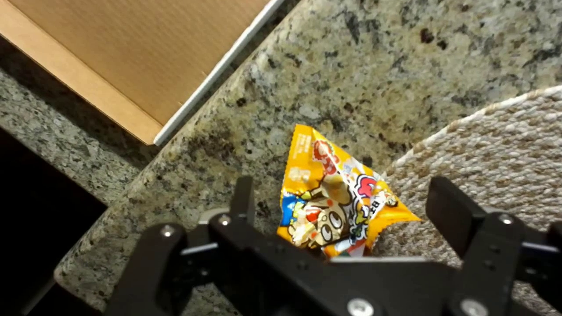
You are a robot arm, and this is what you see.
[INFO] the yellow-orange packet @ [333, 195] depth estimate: 8.5in
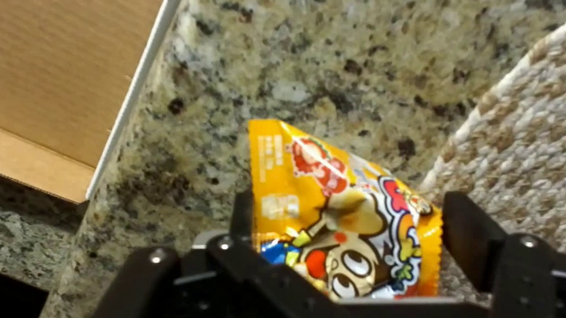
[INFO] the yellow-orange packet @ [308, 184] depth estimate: 5.8in
